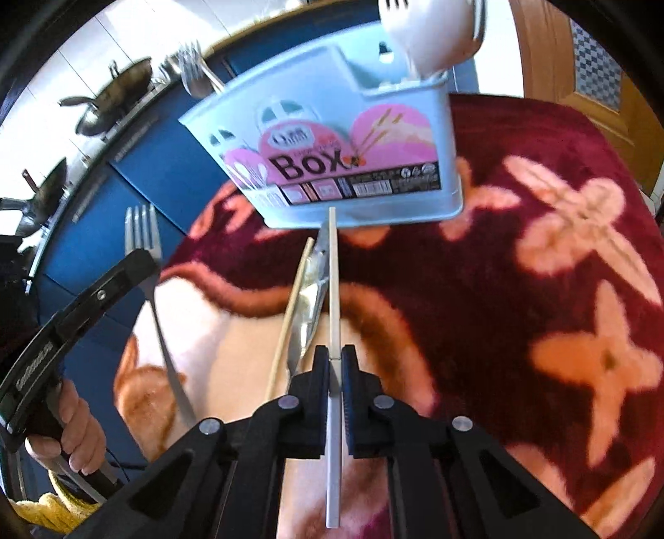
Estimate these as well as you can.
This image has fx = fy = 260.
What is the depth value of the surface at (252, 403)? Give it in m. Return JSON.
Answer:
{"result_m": 0.151}
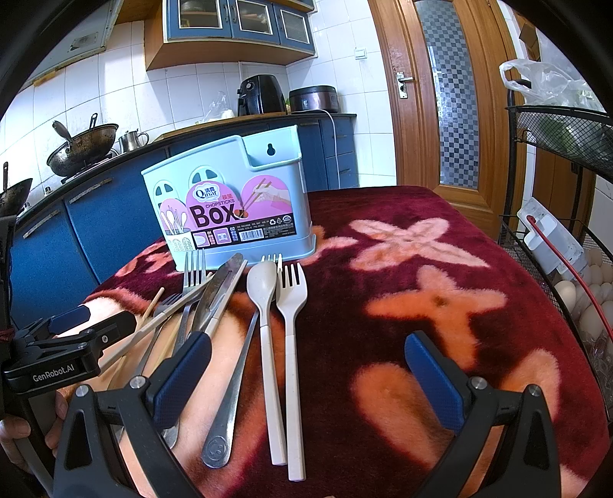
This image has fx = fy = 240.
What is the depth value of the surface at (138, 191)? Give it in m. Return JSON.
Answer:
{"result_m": 0.565}
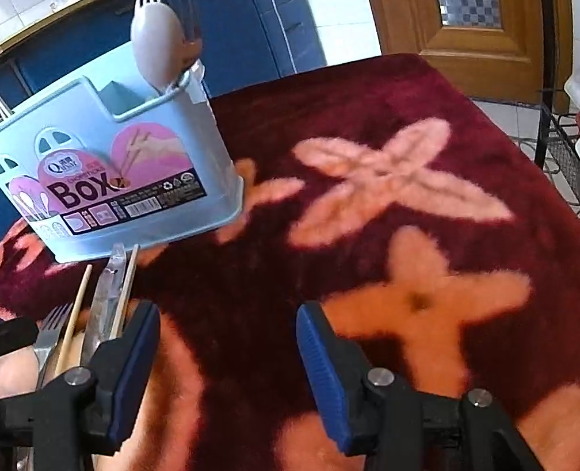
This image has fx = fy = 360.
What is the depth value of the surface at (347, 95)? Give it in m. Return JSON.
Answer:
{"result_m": 0.359}
